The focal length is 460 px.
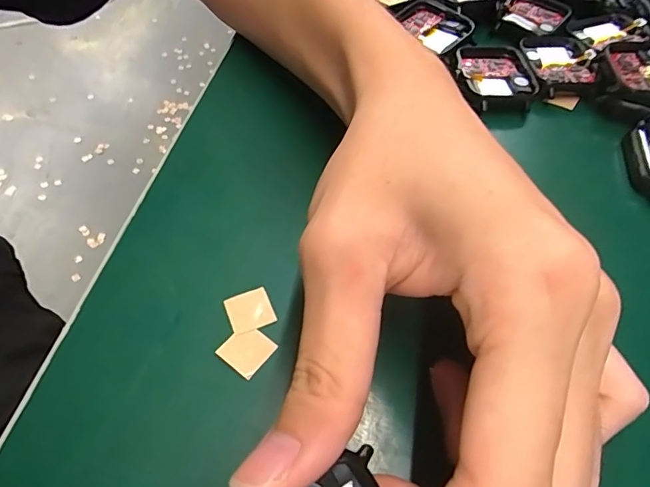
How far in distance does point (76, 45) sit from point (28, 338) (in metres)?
1.469

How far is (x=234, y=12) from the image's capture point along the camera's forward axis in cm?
25.0

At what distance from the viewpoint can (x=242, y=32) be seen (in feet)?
0.828

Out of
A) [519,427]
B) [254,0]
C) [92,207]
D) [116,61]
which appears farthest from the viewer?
[116,61]

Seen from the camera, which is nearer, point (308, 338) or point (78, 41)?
point (308, 338)

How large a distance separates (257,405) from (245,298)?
1.51 inches

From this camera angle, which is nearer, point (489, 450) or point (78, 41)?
point (489, 450)

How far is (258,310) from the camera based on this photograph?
6.49 inches

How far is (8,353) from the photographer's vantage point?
0.306 meters

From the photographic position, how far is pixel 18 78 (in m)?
1.400

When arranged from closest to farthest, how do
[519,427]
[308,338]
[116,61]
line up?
[519,427], [308,338], [116,61]

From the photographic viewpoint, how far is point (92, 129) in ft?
4.141

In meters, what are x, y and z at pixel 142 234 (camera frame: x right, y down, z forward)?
(-0.073, -0.004, 0.183)

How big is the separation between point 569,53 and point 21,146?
1354mm

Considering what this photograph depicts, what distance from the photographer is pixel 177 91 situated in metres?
1.358

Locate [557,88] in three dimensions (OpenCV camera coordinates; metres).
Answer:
(0.118, -0.079, 0.233)

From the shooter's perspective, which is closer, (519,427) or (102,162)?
(519,427)

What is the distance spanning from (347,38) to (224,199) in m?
0.082

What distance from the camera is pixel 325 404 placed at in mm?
107

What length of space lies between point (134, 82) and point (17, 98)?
32.7 centimetres

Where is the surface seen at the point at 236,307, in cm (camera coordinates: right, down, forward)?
(-3.2, 2.3, 16.5)

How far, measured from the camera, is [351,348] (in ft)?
0.372

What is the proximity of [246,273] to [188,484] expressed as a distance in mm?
72
